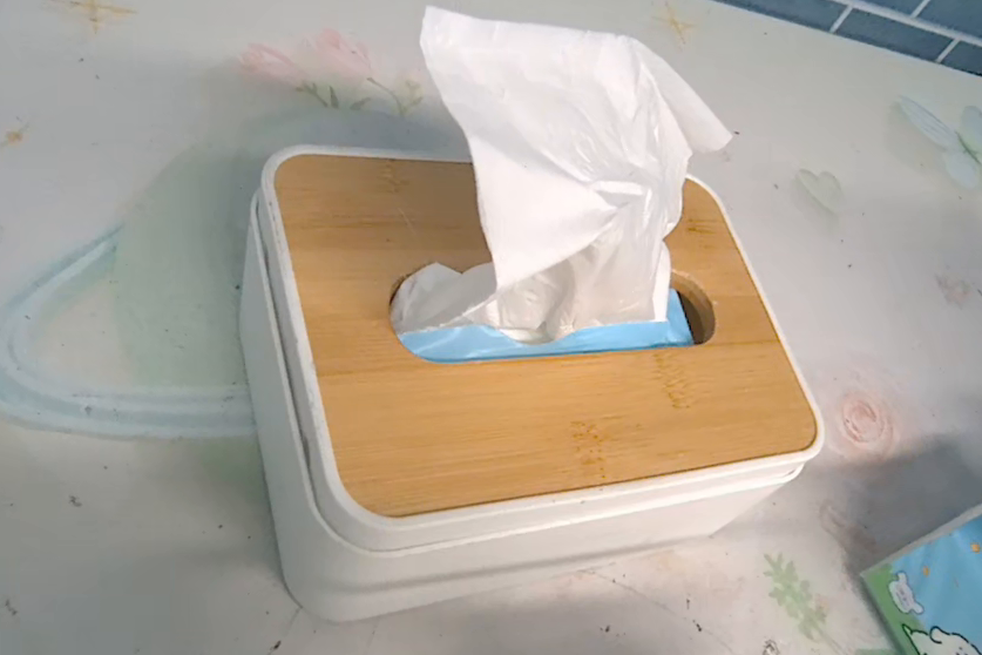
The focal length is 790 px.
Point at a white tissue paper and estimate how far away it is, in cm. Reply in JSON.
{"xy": [578, 116], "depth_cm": 19.8}
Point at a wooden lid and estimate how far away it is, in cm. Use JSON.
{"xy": [501, 430], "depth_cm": 22.3}
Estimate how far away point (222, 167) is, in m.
0.310
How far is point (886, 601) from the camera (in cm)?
33.9
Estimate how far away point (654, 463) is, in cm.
23.9
